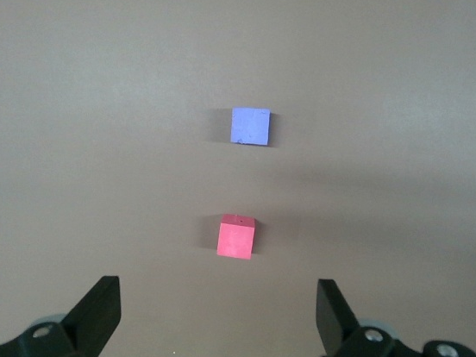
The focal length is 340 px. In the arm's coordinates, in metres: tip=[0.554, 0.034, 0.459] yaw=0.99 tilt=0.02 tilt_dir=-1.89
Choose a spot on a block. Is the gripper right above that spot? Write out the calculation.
Block: at (235, 236)
Spot straight below the gripper: (238, 182)
Offset right in the picture ~ -0.006 m
Offset up in the picture ~ -0.088 m
Picture right, in the arm's axes = (cos(yaw), sin(yaw)) = (cos(0.99), sin(0.99)) = (0.549, 0.836)
Picture up, in the arm's axes = (-sin(yaw), cos(yaw)) = (-0.836, 0.549)
Move = offset right * picture right + offset up * picture up = -0.006 * (0.549, 0.836) + (-0.088) * (-0.836, 0.549) = (0.070, -0.053) m
Goal = tip + move = (0.554, 0.034) + (0.070, -0.053) = (0.624, -0.019) m
Distance to move = sqrt(0.070**2 + (-0.053)**2) = 0.088 m
Lined up (within 0.02 m)? 0.088 >= 0.02, so no
